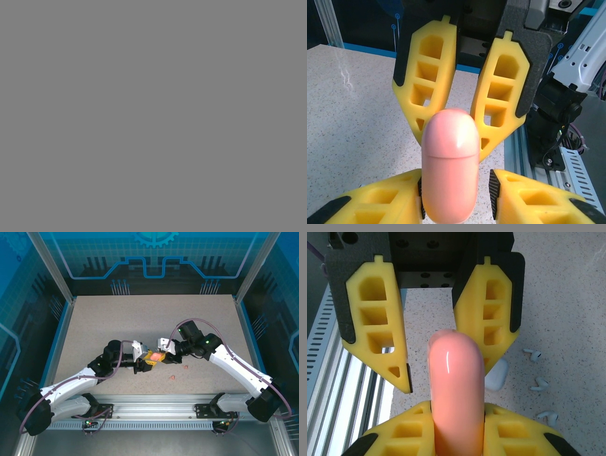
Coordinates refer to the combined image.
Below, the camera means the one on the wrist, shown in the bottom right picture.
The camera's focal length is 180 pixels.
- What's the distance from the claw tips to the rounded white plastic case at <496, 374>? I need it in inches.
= 8.9
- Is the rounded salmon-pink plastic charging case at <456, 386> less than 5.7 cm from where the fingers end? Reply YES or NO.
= YES.
